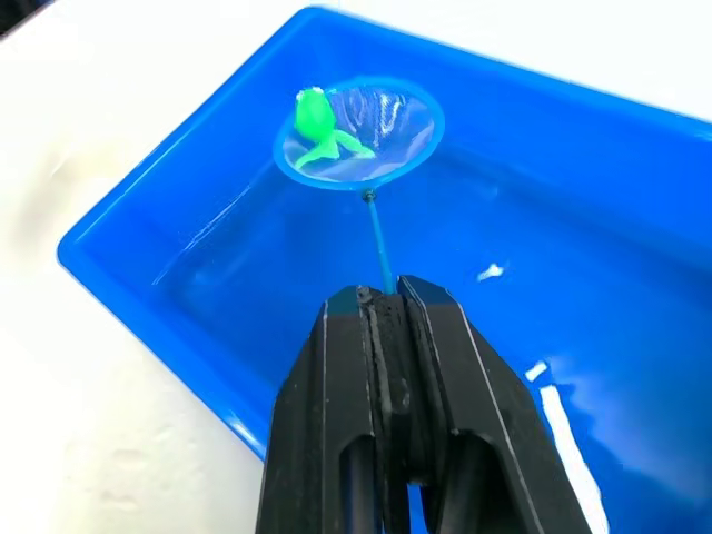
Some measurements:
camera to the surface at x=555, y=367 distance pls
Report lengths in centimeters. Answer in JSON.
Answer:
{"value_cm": 19.0}
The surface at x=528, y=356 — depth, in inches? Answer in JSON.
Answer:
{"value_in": 7.7}
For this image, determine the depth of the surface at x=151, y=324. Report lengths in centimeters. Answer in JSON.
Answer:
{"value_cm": 18.6}
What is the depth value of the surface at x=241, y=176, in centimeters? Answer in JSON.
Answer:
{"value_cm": 27.3}
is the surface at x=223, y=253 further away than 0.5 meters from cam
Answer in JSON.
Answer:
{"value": false}
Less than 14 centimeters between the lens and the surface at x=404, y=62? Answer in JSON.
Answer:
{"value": false}
